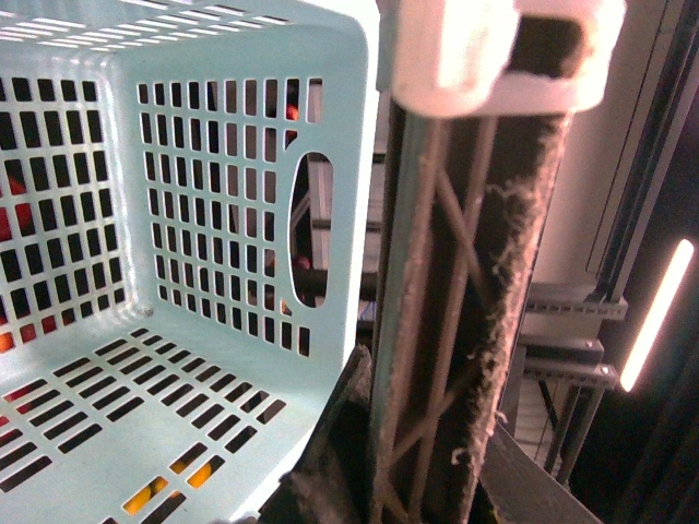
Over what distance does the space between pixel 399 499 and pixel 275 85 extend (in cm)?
25.8

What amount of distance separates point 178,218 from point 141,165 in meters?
0.049

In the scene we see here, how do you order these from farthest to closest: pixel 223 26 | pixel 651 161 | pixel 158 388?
1. pixel 651 161
2. pixel 158 388
3. pixel 223 26

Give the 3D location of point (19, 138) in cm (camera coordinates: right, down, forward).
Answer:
(-20.0, -7.9, 26.2)

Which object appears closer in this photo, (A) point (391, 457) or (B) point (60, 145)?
(A) point (391, 457)

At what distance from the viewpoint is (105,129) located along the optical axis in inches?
12.23

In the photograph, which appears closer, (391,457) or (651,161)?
(391,457)

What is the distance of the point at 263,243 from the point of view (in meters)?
0.308

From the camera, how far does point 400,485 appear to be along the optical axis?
0.215 ft

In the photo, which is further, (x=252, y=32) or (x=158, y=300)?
(x=158, y=300)

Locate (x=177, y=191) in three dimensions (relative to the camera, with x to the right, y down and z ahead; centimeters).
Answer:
(-12.9, -5.7, 32.8)

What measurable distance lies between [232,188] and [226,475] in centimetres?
18.7

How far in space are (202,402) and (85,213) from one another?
16.0 centimetres

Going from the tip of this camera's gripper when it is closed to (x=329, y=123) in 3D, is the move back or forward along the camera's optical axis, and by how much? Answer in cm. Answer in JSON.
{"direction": "forward", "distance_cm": 14.8}

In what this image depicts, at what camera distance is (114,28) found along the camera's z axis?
225mm

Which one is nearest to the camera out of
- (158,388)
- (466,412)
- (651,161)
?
(466,412)

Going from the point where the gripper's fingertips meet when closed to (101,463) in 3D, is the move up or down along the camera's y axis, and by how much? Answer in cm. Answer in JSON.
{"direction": "down", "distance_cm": 9.3}

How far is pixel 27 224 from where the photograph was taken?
279mm

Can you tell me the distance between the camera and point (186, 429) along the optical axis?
0.281m

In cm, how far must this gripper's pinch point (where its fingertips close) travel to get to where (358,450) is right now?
3.3

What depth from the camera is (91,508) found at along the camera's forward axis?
22.9 cm

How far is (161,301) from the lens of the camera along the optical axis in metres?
0.374

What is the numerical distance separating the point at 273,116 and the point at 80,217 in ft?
0.528

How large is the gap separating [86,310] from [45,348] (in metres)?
0.038

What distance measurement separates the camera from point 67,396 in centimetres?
29.3

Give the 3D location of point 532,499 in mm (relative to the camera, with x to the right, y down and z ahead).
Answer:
(26, 33, 61)

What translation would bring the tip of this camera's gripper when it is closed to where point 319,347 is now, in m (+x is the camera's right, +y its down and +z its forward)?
(-0.030, 0.035, 0.207)
